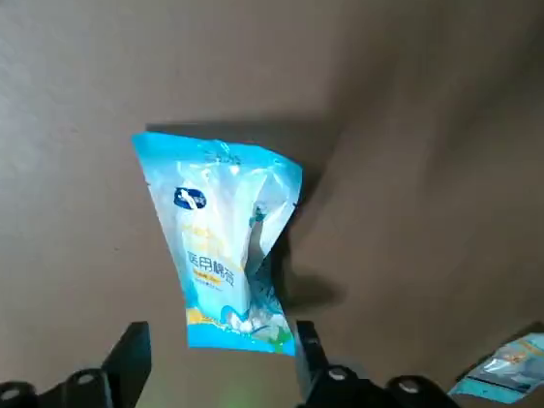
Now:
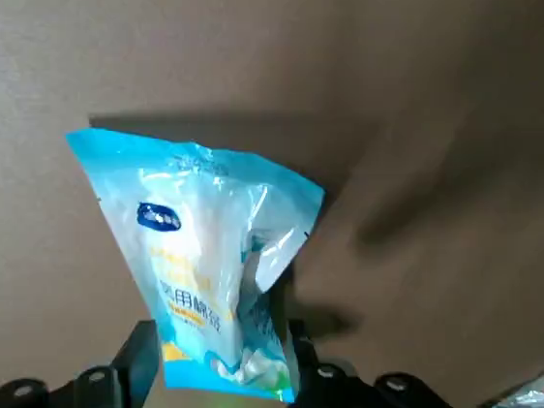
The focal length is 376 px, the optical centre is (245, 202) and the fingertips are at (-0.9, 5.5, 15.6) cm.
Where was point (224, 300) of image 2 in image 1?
[236, 258]
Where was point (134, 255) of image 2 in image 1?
[170, 230]
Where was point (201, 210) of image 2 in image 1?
[221, 192]
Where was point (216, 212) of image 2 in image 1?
[231, 192]
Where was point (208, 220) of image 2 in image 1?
[225, 199]
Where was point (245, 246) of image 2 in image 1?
[251, 216]
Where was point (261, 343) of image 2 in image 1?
[265, 302]
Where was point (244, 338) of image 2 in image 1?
[251, 295]
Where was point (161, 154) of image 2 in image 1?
[194, 150]
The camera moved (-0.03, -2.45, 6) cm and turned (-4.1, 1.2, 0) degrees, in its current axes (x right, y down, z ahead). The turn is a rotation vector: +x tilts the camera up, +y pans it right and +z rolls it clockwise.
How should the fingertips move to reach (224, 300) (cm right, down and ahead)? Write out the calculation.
In image 1: (236, 258)
Lens distortion: small
Corrected for the turn = (236, 258) rotated by (4.1, -1.2, 0) degrees = (228, 231)
Disparity in y = 231 − 300 = -69 px
Pixels from centre = 231 − 202 = 29 px
Depth = (focal length × move down − pixels from centre × move ahead) / disparity = (376 × (-2.45) − 29 × 6) / (-69) = (-921.2 − 174) / (-69) = -1095.2 / (-69) = 15.9 cm
Right of the camera = (x − centre x) × depth / focal length = (224 − 245) × 15.9 / 376 = -0.9 cm
Down from the camera = (y − centre y) × depth / focal length = (300 − 202) × 15.9 / 376 = 4.1 cm
From the fingertips = (right, down, depth) − fingertips = (-0.9, 4.1, 15.9) − (-0.9, 5.5, 15.6) = (0.0, -1.4, 0.3) cm
Between the fingers? maybe
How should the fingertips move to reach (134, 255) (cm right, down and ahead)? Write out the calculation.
In image 1: (170, 230)
Lens distortion: small
Corrected for the turn = (170, 230) rotated by (4.1, -1.2, 0) degrees = (162, 203)
Disparity in y = 203 − 255 = -52 px
Pixels from centre = 203 − 202 = 1 px
Depth = (focal length × move down − pixels from centre × move ahead) / disparity = (376 × (-2.45) − 1 × 6) / (-52) = (-921.2 − 6) / (-52) = -927.2 / (-52) = 17.8 cm
Right of the camera = (x − centre x) × depth / focal length = (134 − 245) × 17.8 / 376 = -5.3 cm
Down from the camera = (y − centre y) × depth / focal length = (255 − 202) × 17.8 / 376 = 2.5 cm
From the fingertips = (right, down, depth) − fingertips = (-5.3, 2.5, 17.8) − (-0.9, 5.5, 15.6) = (-4.4, -3.0, 2.2) cm
Between the fingers? no
